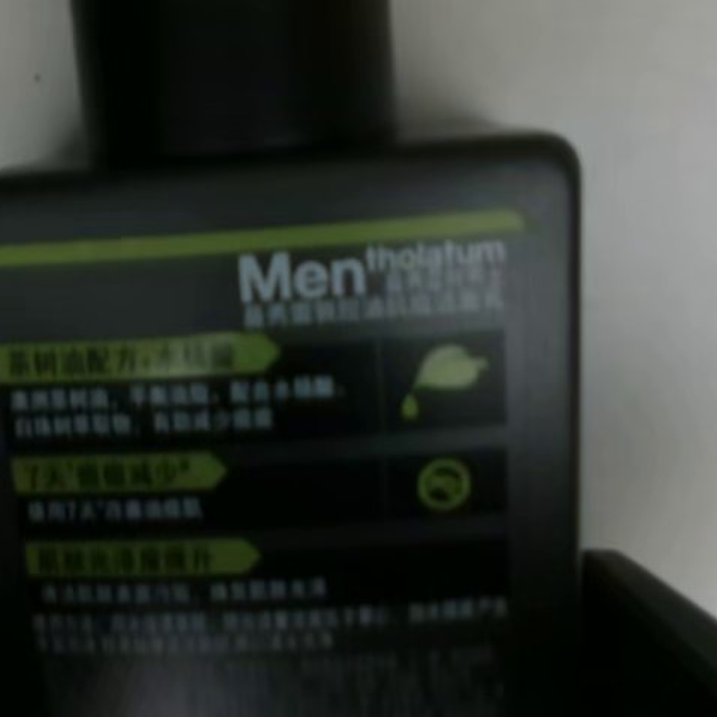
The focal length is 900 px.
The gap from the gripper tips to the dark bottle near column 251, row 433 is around 0.050 meters.
